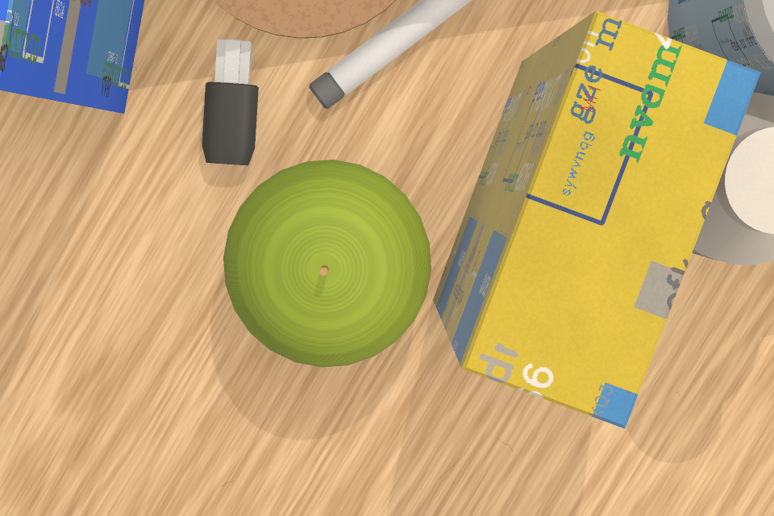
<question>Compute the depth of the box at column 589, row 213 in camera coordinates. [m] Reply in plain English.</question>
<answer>Along the camera's viewing axis, the box at column 589, row 213 is 0.375 m out.</answer>
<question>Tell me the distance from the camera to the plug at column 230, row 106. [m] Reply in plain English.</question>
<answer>Seen from the camera, the plug at column 230, row 106 lies at a depth of 0.549 m.</answer>
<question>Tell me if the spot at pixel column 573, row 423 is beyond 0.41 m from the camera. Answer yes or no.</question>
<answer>Yes.</answer>
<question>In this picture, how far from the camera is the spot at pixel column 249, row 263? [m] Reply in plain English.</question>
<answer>The estimated depth of the spot at pixel column 249, row 263 from the camera is 0.511 m.</answer>
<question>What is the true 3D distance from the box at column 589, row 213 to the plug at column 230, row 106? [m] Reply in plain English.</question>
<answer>Straight-line distance, the box at column 589, row 213 to the plug at column 230, row 106: 0.205 m.</answer>
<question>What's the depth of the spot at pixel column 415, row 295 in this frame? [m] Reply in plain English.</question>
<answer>The spot at pixel column 415, row 295 has a depth from the camera of 0.520 m.</answer>
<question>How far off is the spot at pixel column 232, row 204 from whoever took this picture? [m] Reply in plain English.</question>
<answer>From the lens, the spot at pixel column 232, row 204 is about 0.565 m away.</answer>
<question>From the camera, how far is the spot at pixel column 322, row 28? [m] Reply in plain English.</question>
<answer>The camera is separated from the spot at pixel column 322, row 28 by 0.558 m.</answer>
